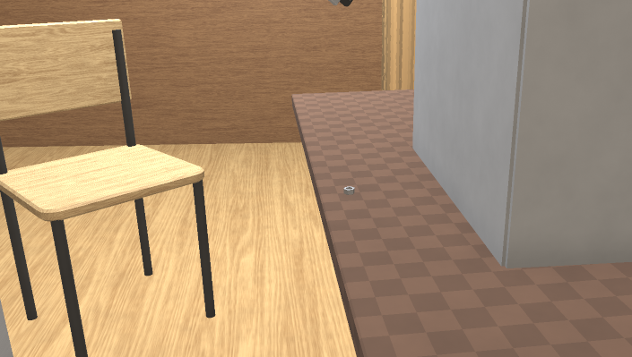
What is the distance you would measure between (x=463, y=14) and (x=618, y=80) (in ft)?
0.671

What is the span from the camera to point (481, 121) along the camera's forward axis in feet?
1.971

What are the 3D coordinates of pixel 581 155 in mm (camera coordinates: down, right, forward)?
(-21, 241, 522)

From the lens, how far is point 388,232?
0.645 metres

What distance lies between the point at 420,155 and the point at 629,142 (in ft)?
1.309

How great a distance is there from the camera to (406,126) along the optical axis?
1.101 metres

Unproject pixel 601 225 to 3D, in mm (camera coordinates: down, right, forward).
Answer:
(45, 272, 546)

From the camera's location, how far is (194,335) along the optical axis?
1.672 meters

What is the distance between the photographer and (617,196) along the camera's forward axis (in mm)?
537

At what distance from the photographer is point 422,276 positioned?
546mm

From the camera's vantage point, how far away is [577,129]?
51.4 centimetres

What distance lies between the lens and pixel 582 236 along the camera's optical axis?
0.549m

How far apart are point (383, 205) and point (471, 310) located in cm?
25.1

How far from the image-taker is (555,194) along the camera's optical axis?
1.750ft

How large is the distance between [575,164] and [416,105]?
414 millimetres

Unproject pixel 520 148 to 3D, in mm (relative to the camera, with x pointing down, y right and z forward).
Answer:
(-26, 183, 518)
